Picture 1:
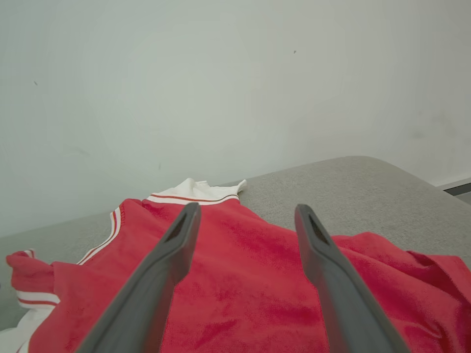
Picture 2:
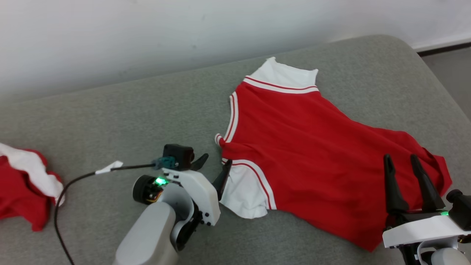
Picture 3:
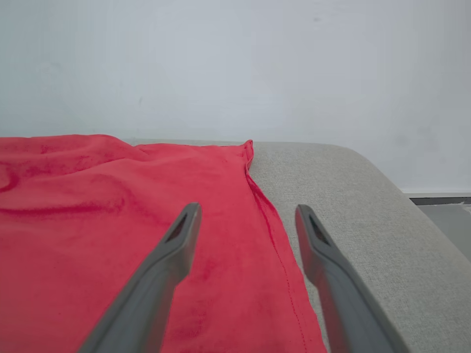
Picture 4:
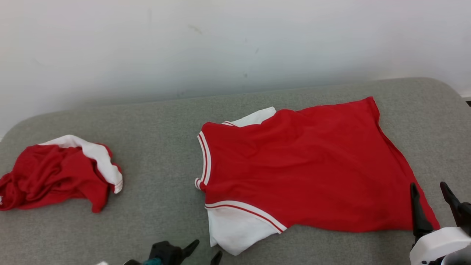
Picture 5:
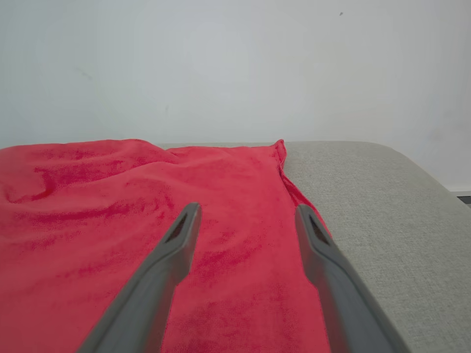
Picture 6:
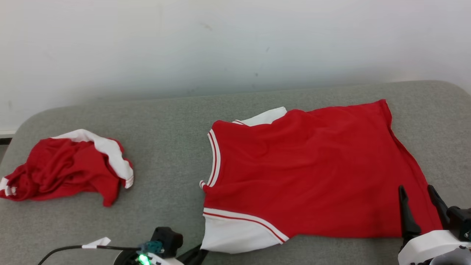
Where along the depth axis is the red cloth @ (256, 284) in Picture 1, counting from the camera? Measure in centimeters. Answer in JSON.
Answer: {"value_cm": 20.7}
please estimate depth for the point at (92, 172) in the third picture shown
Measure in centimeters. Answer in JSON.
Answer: {"value_cm": 27.3}
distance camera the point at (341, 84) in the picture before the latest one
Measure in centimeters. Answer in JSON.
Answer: {"value_cm": 55.0}
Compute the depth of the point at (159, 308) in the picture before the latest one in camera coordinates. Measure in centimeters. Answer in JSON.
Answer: {"value_cm": 6.9}
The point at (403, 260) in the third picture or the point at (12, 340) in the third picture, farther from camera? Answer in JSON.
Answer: {"value": "point at (403, 260) in the third picture"}
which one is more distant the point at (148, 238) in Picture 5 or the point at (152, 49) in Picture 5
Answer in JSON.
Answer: {"value": "point at (152, 49) in Picture 5"}
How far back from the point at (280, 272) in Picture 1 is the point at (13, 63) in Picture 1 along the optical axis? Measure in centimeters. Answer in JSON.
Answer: {"value_cm": 29.3}
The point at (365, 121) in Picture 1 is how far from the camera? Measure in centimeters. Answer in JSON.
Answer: {"value_cm": 62.1}
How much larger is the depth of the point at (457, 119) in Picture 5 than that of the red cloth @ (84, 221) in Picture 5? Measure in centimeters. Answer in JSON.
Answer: {"value_cm": 35.9}
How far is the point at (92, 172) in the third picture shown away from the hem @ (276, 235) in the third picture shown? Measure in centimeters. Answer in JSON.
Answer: {"value_cm": 20.9}
